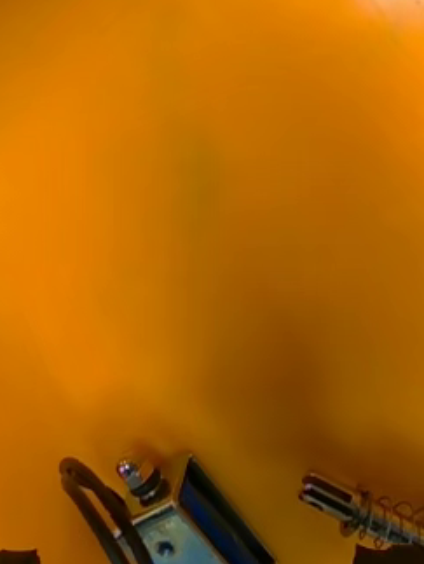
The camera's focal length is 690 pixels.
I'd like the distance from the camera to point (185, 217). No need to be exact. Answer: about 0.11 m
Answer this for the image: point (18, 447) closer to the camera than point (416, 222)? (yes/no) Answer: no
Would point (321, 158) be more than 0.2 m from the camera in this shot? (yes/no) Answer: no
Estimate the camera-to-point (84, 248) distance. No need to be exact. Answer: about 0.12 m
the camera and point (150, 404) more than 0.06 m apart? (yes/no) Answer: yes
